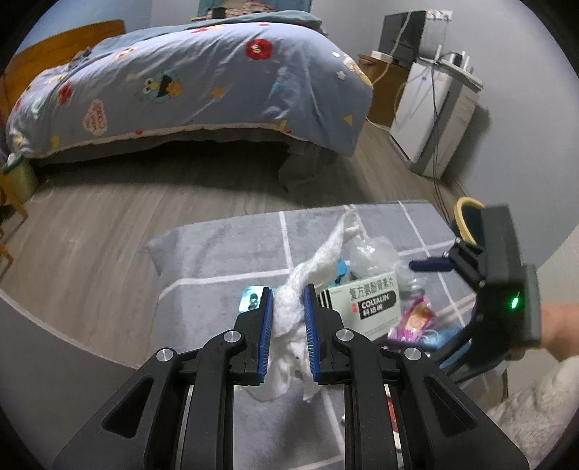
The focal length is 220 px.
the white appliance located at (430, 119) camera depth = 78.4 cm
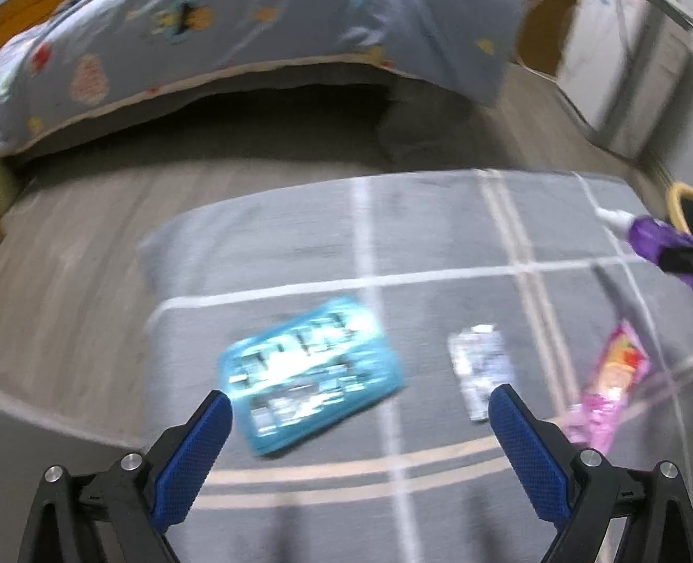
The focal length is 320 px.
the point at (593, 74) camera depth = 64.3 cm
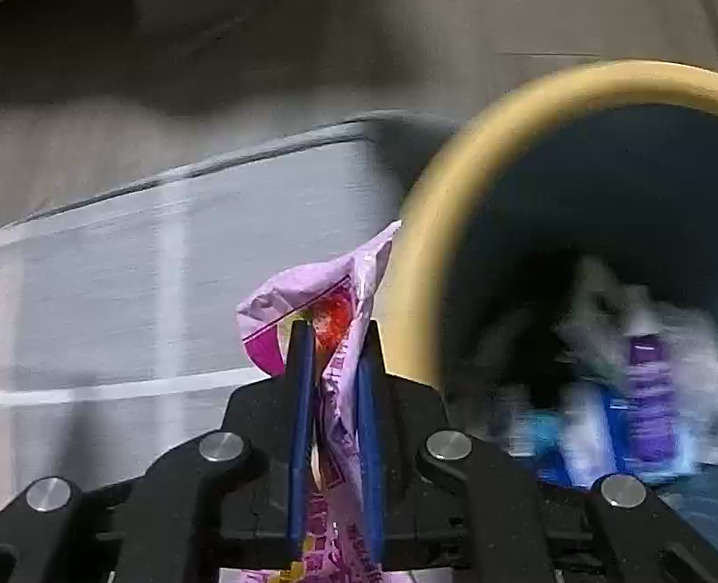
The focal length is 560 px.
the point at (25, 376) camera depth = 27.8 cm
